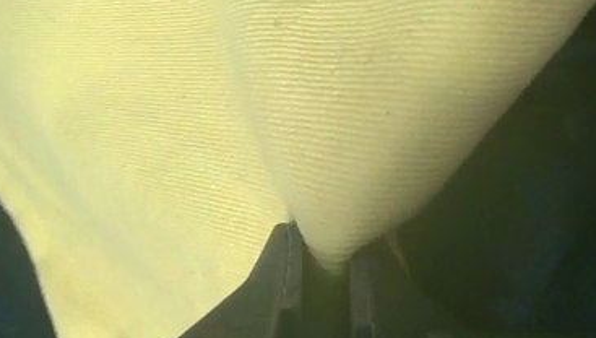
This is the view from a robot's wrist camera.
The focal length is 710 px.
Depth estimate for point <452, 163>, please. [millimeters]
123 mm

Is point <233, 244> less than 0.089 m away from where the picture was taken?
no

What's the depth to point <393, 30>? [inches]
4.5 in

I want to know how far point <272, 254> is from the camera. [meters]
0.120 m

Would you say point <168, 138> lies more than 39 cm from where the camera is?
no

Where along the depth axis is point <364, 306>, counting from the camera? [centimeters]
9.6 cm

